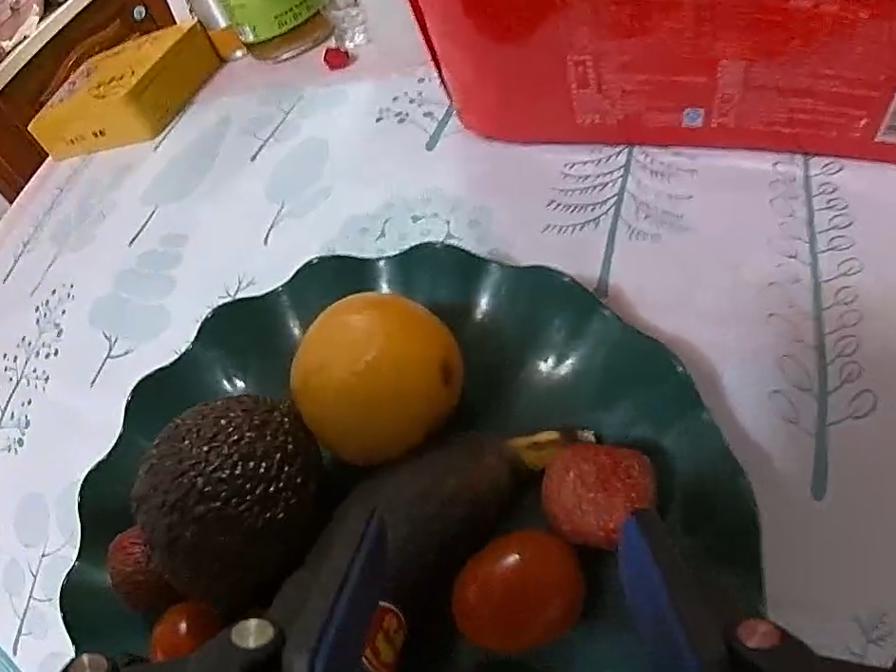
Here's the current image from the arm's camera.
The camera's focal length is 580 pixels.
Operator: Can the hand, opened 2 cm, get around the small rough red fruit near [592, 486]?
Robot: no
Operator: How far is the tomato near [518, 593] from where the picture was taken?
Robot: 14.0 cm
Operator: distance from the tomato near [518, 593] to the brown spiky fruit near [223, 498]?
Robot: 8.0 cm
